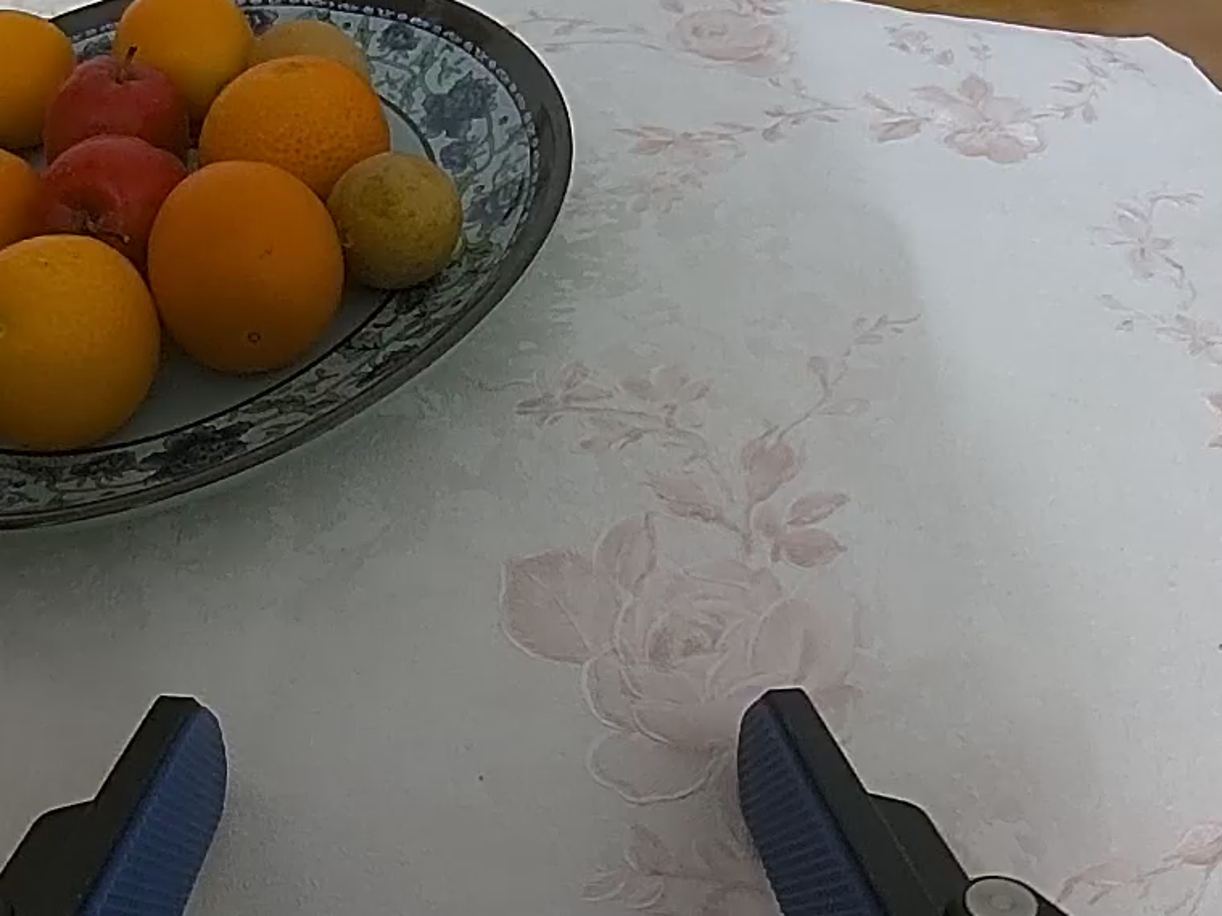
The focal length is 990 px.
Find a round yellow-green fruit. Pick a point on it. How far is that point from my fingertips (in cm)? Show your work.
Where the fingertips would meet: at (502, 726), depth ≈ 12.9 cm
Round yellow-green fruit: at (398, 213), depth ≈ 15.6 cm
Forward = object depth − fingertip depth = 15.6 − 12.9 = 2.7 cm
Right of the fingertips ≈ -1.6 cm
Down from the fingertips ≈ -7.5 cm
Distance = √(forward² + right² + down²) = √(2.7² + (-1.6)² + (-7.5)²) = 8.1 cm
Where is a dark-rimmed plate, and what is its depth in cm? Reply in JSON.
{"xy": [469, 97], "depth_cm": 20.3}
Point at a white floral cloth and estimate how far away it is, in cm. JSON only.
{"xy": [1042, 401], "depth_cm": 15.6}
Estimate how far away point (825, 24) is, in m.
0.24
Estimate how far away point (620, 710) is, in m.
0.13
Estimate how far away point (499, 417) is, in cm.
16.0
